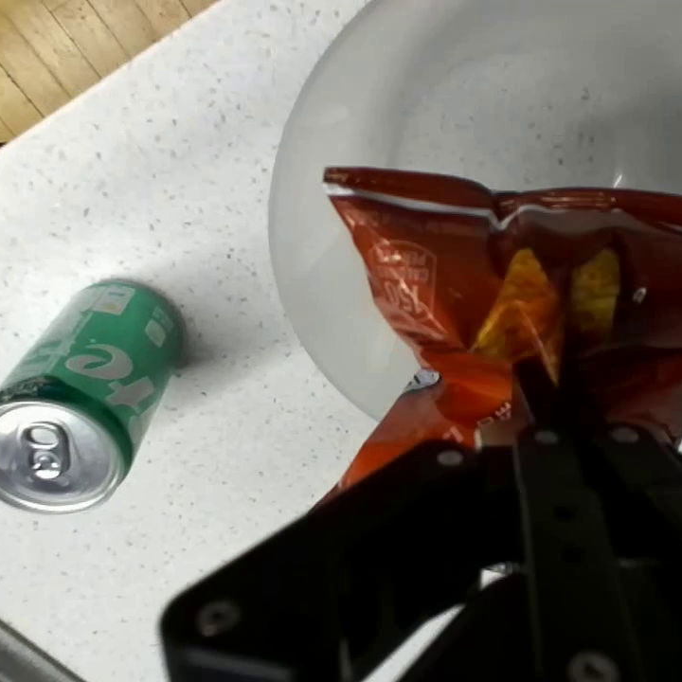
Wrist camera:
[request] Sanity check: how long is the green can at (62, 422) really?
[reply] In real life, the green can at (62, 422) is about 10.9 cm long.
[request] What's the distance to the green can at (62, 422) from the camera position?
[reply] Measured from the camera, the green can at (62, 422) is 24.9 cm away.
